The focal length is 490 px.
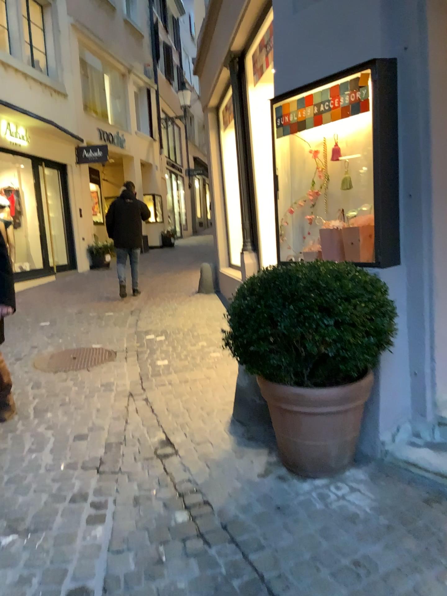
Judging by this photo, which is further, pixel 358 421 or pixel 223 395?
pixel 223 395

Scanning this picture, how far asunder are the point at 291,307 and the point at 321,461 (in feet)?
2.57

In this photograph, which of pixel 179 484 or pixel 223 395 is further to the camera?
pixel 223 395

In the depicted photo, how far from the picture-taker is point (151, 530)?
2.00 metres

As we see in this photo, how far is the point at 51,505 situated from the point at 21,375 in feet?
6.60

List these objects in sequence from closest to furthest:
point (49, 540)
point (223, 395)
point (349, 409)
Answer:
point (49, 540) → point (349, 409) → point (223, 395)

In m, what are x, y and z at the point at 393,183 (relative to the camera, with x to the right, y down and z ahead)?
(0.82, -0.51, 2.36)

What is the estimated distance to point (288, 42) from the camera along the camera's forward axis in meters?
2.73

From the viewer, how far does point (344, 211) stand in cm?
267

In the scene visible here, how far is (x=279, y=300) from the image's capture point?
207cm

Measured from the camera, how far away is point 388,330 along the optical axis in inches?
89.2

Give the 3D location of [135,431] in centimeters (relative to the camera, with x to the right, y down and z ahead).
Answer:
(-52, 83, 295)

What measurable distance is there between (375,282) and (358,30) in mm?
1224

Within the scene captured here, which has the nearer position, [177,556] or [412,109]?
[177,556]

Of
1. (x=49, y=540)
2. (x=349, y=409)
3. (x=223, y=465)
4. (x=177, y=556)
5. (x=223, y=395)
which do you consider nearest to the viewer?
(x=177, y=556)

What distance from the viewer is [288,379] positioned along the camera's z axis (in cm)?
224

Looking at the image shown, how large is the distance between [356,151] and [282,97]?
22.2 inches

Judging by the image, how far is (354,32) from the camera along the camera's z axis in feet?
7.89

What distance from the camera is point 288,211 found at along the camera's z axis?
3059 mm

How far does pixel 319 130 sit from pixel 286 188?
397mm

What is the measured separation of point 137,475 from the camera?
2447 millimetres

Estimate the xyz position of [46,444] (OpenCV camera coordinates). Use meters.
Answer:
(-1.00, 0.87, 2.80)

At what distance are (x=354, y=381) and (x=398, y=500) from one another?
0.53 metres
